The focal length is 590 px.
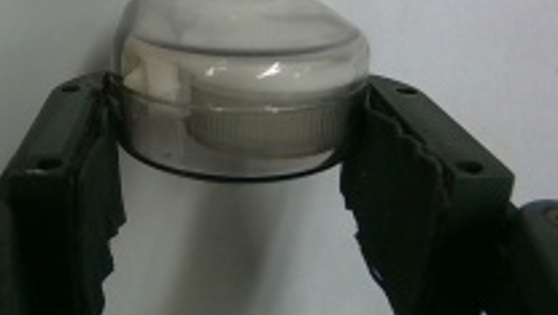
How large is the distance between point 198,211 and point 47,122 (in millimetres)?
60

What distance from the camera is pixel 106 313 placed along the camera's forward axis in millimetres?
136

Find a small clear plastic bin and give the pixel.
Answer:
[238,82]

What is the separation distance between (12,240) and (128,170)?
7.4cm

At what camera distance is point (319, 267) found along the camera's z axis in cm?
14.3

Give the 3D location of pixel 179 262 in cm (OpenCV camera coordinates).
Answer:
(-2.4, 2.5, 13.8)

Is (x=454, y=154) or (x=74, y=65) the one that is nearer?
(x=454, y=154)

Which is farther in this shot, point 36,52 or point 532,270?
point 36,52

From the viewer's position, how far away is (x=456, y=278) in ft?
0.27

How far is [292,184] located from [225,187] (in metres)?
0.02

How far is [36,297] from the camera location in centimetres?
7.5

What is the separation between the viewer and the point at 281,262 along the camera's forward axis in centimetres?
14.2

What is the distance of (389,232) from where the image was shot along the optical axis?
0.09m

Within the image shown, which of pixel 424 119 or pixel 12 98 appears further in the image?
pixel 12 98

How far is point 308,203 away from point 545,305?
79mm

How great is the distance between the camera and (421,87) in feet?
0.48

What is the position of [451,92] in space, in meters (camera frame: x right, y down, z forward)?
(0.040, -0.016, 0.148)

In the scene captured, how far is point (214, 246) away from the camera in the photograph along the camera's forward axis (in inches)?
5.50
